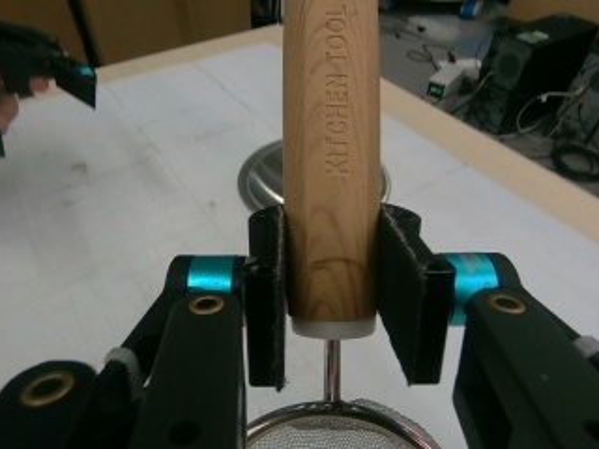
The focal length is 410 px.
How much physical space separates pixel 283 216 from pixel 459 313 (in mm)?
44

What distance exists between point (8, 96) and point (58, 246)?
0.131m

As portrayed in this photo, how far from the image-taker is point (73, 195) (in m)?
0.382

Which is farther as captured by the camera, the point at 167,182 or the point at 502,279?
the point at 167,182

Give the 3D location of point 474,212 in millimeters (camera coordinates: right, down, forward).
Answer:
(157, -11, 370)

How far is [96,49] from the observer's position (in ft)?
5.641

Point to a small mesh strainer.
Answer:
[343, 431]

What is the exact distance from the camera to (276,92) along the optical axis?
0.528m

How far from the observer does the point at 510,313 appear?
6.5 cm

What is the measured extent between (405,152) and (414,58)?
1907mm

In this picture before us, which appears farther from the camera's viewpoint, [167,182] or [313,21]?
[167,182]

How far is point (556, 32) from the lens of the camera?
1426 millimetres

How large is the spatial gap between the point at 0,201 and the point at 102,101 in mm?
193

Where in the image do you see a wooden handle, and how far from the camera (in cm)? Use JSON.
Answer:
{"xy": [332, 159], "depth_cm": 9.4}

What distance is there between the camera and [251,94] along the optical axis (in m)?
0.525

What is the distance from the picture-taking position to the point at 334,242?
94 millimetres

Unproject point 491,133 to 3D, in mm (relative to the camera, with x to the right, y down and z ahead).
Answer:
(749, -355, 1605)

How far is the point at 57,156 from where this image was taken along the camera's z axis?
16.77 inches

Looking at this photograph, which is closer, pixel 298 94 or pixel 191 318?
pixel 191 318
